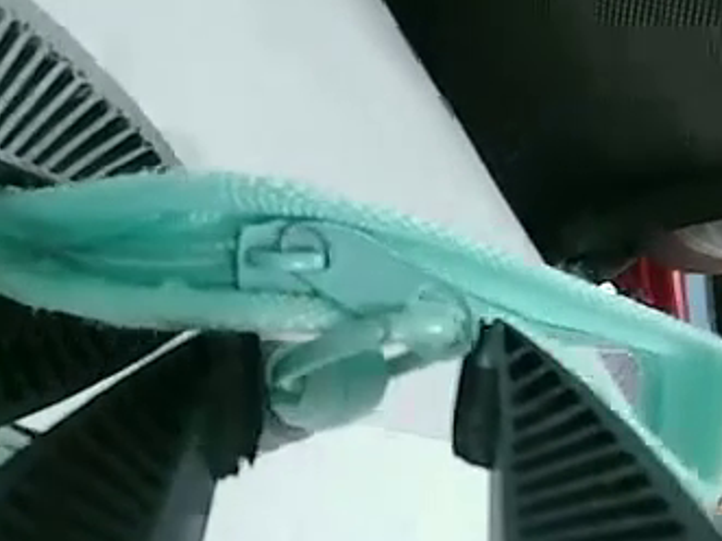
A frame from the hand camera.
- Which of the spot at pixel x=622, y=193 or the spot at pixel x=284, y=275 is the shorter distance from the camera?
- the spot at pixel x=284, y=275
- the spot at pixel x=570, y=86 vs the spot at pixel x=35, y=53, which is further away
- the spot at pixel x=570, y=86
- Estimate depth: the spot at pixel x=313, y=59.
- 44.0 centimetres
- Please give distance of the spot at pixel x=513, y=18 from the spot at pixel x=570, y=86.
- 5.2 centimetres
